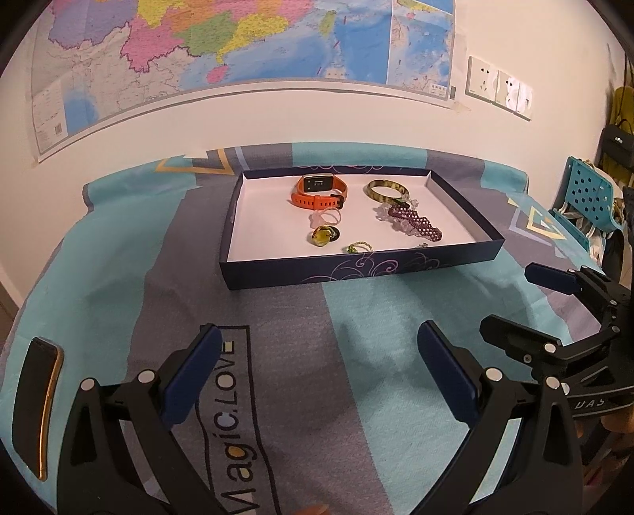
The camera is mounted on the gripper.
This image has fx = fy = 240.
What depth does the camera see the spot at [203, 444] at?

approximately 10.2 cm

If I'm looking through this camera, how far away is the spot at [299, 49]?

approximately 27.6 cm

How far is the spot at [263, 427] from me, looking through this camera?

approximately 11.8 cm

Which is farther from the spot the photo was taken from, the spot at [346, 345] or the spot at [146, 136]?

the spot at [146, 136]

camera to the spot at [401, 400] distance pls

approximately 13.4 cm

For this image, determine the depth of the spot at [329, 152].

approximately 38.2 cm

